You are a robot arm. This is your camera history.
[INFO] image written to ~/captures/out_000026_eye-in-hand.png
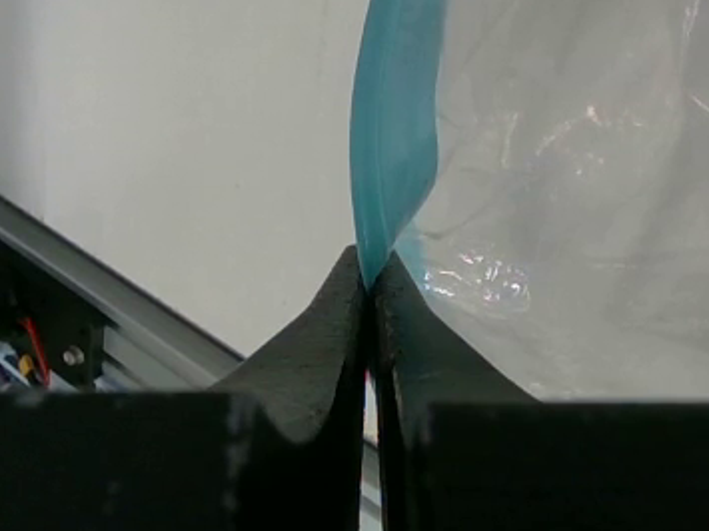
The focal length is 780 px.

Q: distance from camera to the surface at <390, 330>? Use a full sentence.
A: The camera's distance to the surface at <390, 330> comes out to 10.3 cm.
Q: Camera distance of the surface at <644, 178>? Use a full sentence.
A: The surface at <644, 178> has a depth from the camera of 28.0 cm.
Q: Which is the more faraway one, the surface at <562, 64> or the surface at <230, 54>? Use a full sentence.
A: From the camera's viewpoint, the farther of the surface at <562, 64> and the surface at <230, 54> is the surface at <230, 54>.
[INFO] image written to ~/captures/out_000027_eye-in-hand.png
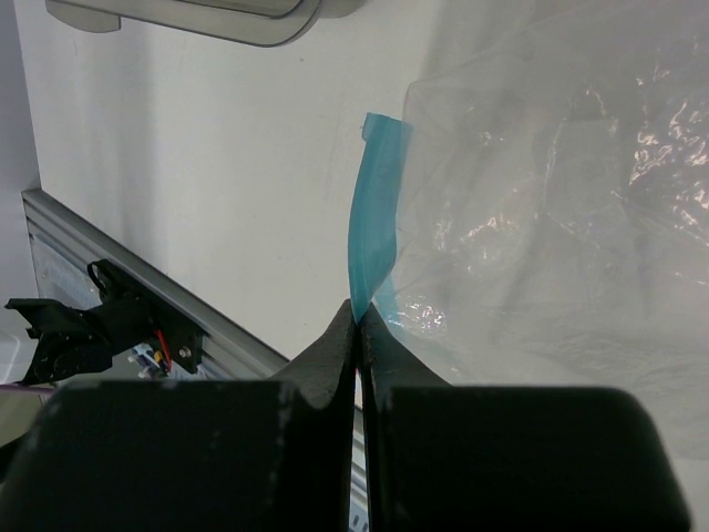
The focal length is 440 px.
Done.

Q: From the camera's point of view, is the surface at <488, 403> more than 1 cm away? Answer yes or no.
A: Yes
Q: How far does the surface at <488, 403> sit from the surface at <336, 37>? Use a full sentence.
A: The straight-line distance between the surface at <336, 37> and the surface at <488, 403> is 31.4 cm.
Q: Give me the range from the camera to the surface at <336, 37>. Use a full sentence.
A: Along the camera's viewing axis, the surface at <336, 37> is 29.9 cm out.
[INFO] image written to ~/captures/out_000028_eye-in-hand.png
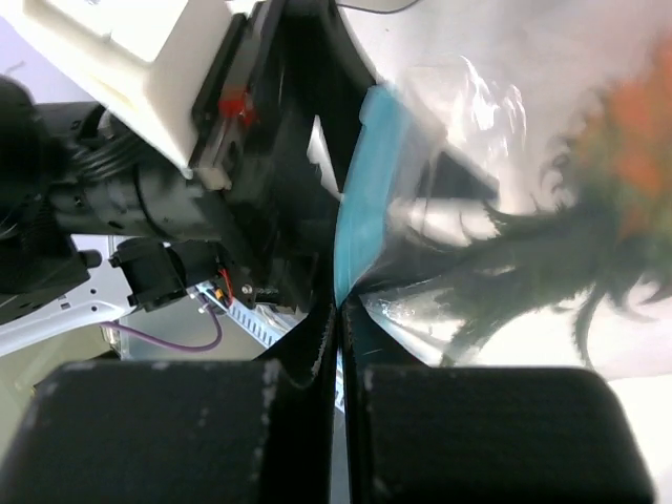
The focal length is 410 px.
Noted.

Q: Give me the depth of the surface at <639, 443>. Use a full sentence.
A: The surface at <639, 443> appears at a camera distance of 31.4 cm.
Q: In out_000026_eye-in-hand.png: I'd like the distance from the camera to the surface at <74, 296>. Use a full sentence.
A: Looking through the camera, the surface at <74, 296> is about 51.4 cm away.
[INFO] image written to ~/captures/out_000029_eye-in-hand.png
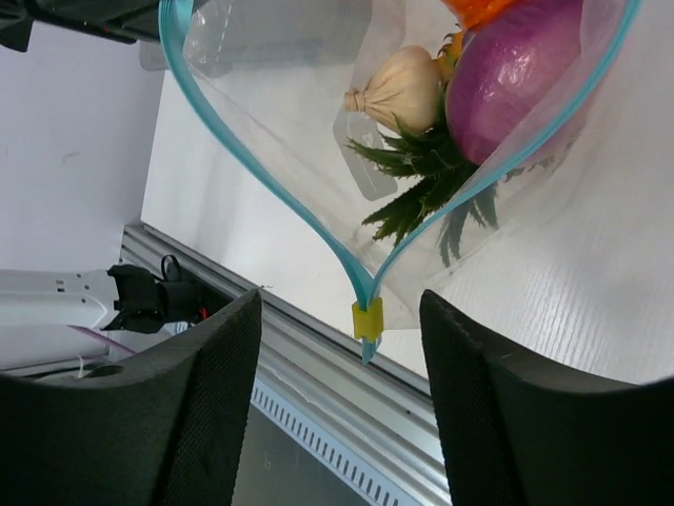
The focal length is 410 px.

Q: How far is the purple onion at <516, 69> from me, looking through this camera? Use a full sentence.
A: From where the picture was taken, the purple onion at <516, 69> is about 19.0 cm away.
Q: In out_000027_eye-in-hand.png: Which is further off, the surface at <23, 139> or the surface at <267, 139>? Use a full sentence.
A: For the surface at <23, 139> versus the surface at <267, 139>, the deeper object is the surface at <23, 139>.
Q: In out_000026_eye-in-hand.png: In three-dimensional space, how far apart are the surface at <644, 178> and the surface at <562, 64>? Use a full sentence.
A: The segment joining the surface at <644, 178> and the surface at <562, 64> has a length of 5.2 cm.
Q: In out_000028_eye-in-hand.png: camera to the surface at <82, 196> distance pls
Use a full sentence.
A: The photo places the surface at <82, 196> at a depth of 16.4 cm.
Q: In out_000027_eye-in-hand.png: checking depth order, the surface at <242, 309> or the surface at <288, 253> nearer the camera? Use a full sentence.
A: Out of the surface at <242, 309> and the surface at <288, 253>, closest to the camera is the surface at <288, 253>.
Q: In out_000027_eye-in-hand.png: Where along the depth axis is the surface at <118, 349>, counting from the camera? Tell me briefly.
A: The depth at the surface at <118, 349> is 49.1 cm.
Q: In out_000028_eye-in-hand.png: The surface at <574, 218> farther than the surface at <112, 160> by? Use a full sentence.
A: The additional distance from the camera to the surface at <574, 218>, beyond the surface at <112, 160>, is 12.3 cm.
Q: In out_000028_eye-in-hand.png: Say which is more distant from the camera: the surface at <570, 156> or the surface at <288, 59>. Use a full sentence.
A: Between the surface at <570, 156> and the surface at <288, 59>, the one lying at greater depth is the surface at <570, 156>.
